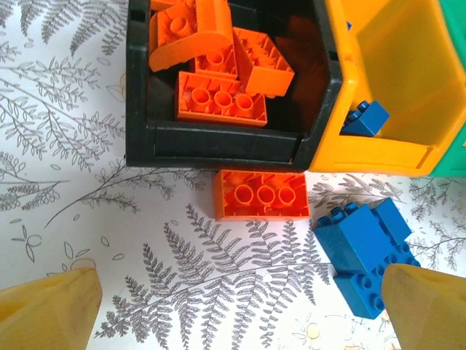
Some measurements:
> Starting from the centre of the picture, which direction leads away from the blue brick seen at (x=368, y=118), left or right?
left
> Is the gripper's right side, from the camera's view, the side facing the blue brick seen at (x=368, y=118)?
yes
